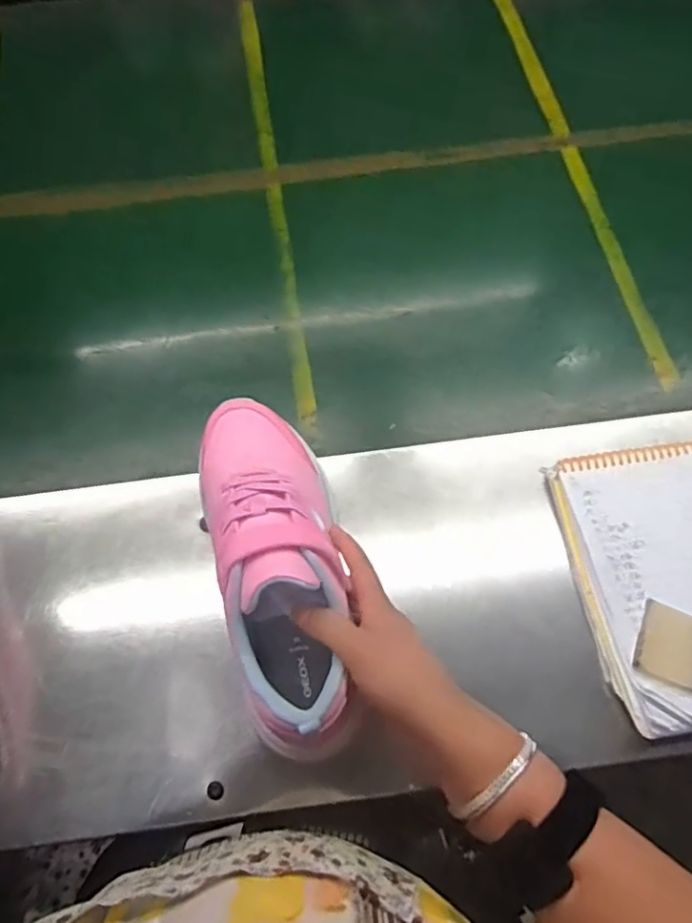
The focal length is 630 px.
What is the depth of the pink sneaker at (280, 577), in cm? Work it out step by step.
Edges: (239, 397), (325, 759)
Real size parallel to the image plane: about 25.7 cm
Apparent size = sqrt((325 - 239)^2 + (759 - 397)^2) = 372 px
Depth = focal length * real size / apparent size = 630 * 25.7 / 372 = 43.5 cm
